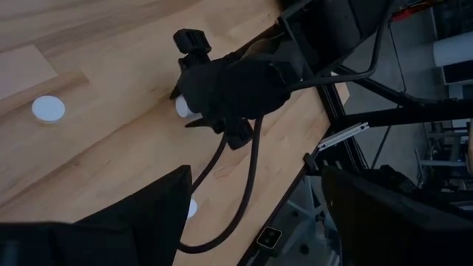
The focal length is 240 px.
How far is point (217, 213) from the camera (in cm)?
44.4
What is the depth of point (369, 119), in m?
0.669
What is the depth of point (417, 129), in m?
4.660
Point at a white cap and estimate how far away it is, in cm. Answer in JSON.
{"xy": [48, 108], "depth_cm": 23.7}
